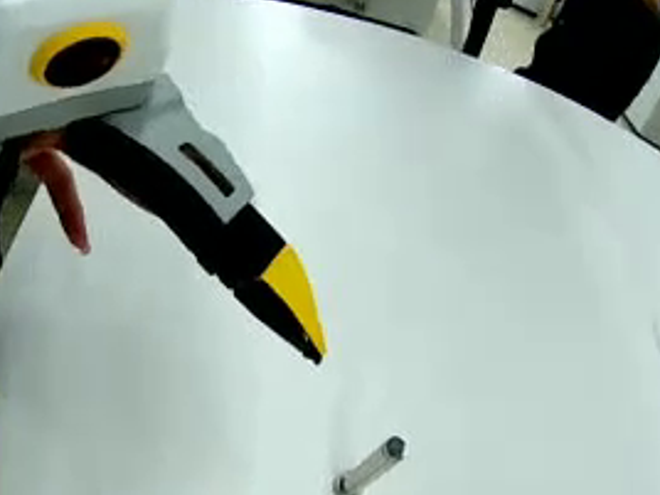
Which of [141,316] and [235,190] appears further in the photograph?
[141,316]

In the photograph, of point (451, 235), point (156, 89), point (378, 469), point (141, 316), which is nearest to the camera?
point (156, 89)

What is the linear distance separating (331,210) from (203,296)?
13.2cm

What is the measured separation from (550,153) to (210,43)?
418mm

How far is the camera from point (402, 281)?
14.45 inches

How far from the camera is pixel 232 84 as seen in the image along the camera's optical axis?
0.48m

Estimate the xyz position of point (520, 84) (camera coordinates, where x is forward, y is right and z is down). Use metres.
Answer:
(0.744, 0.307, -0.253)

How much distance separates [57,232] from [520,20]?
4790 mm

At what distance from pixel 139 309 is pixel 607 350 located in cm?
37.9

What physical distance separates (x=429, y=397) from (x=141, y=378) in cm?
17.3

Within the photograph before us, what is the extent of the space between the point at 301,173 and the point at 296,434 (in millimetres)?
217

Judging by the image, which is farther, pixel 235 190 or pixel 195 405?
pixel 195 405

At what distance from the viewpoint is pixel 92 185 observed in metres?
0.34

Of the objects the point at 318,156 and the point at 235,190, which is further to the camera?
the point at 318,156

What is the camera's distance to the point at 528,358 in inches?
14.26

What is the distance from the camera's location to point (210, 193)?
189mm

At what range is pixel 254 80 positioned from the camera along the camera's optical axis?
499mm

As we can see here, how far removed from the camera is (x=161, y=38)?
13.7cm

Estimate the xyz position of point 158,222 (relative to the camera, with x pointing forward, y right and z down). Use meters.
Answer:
(0.334, -0.113, -0.018)

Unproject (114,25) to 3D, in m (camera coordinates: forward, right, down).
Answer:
(0.118, -0.050, -0.060)

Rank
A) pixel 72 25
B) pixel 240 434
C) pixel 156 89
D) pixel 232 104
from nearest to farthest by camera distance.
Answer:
pixel 72 25 → pixel 156 89 → pixel 240 434 → pixel 232 104

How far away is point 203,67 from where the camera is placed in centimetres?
49.2

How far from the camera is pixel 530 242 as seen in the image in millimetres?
459
